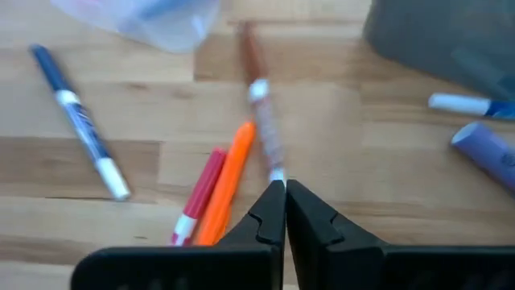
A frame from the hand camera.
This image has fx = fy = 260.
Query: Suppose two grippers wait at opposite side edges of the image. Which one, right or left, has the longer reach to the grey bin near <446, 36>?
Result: left
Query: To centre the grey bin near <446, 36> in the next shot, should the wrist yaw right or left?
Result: right
